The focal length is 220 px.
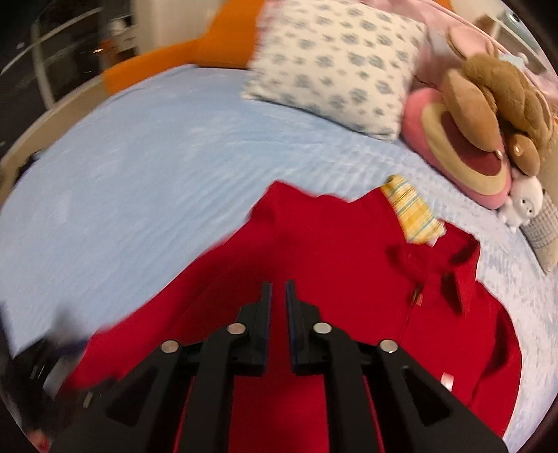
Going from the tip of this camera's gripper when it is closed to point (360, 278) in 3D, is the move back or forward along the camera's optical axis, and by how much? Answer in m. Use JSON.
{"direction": "forward", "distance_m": 0.065}

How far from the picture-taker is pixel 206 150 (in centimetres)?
34.7

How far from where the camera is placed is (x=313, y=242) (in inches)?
8.39

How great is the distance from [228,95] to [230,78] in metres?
0.19

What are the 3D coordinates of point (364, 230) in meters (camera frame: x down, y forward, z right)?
(-0.002, 0.232, 0.098)

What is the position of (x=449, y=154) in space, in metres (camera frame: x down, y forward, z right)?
(-0.180, 0.355, 0.396)

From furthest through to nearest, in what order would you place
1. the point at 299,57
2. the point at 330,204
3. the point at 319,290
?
the point at 299,57, the point at 330,204, the point at 319,290

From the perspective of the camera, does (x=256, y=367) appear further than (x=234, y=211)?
No

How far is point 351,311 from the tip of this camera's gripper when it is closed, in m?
0.08

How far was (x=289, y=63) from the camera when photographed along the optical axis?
16.87 inches

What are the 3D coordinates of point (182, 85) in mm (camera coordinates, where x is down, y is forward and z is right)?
(-535, 582, -350)

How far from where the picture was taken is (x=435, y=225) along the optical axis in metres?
0.22

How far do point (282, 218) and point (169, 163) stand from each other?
24.1cm

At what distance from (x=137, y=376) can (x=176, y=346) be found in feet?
0.07

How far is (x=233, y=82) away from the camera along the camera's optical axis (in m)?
0.59

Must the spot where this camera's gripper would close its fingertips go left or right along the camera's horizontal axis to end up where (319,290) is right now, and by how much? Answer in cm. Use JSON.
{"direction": "right", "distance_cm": 3.4}

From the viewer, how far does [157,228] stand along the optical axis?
0.799 feet

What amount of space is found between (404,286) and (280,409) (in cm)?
17.2

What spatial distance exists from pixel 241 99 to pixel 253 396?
0.62m

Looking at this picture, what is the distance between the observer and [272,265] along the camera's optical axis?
0.19m

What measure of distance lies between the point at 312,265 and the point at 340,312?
0.167ft

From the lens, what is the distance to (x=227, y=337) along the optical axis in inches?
2.74

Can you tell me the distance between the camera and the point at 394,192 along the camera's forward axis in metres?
0.25

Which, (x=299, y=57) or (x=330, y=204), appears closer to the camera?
(x=330, y=204)

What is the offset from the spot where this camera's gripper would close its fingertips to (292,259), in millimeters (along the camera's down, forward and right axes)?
(-11, 70, 11)

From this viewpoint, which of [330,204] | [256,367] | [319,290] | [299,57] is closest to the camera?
[256,367]

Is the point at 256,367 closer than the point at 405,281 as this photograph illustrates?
Yes
